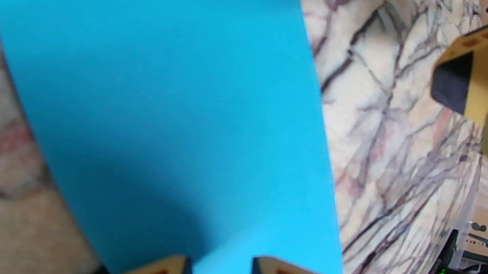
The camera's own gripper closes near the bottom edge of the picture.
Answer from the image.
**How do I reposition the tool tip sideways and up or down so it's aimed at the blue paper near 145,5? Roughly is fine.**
Left 14 mm and up 66 mm

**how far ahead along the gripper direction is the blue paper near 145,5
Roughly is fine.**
25 mm

